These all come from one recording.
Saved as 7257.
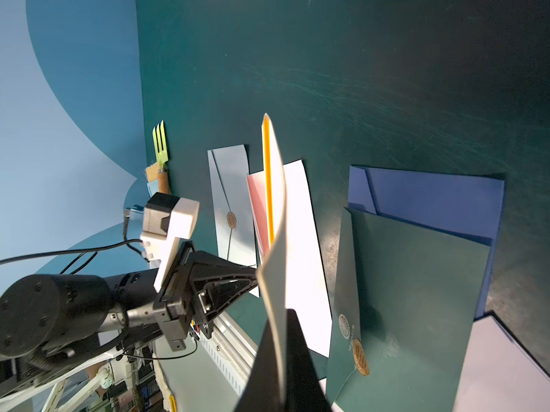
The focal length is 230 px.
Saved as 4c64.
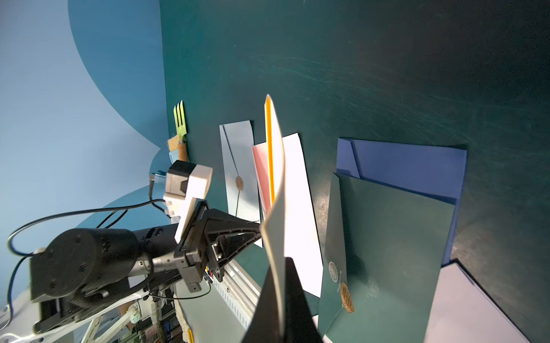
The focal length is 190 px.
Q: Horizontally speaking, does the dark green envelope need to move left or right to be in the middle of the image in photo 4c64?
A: left
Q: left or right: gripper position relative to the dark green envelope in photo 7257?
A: left
